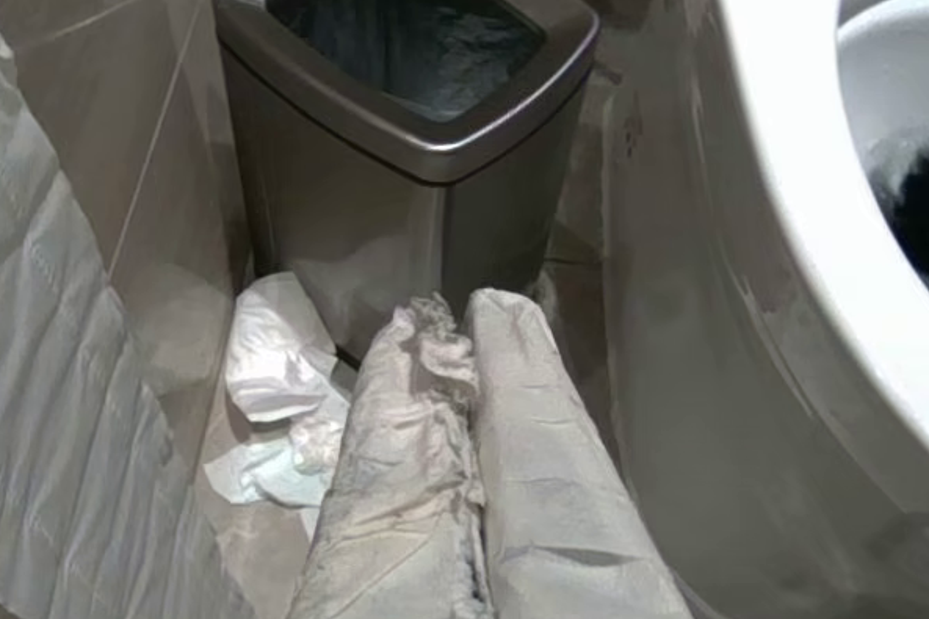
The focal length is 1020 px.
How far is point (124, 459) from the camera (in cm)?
32.6
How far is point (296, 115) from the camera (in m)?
0.67
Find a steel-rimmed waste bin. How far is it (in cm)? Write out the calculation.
Location: (408, 44)
Endpoints: (237, 143), (582, 84)
Apparent size = sqrt((582 - 237)^2 + (143 - 84)^2) = 350 px
Actual size ≈ 24.7 cm
Depth = focal length * actual size / apparent size = 1020 * 24.7 / 350 = 72.0 cm
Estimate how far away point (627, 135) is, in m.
0.88
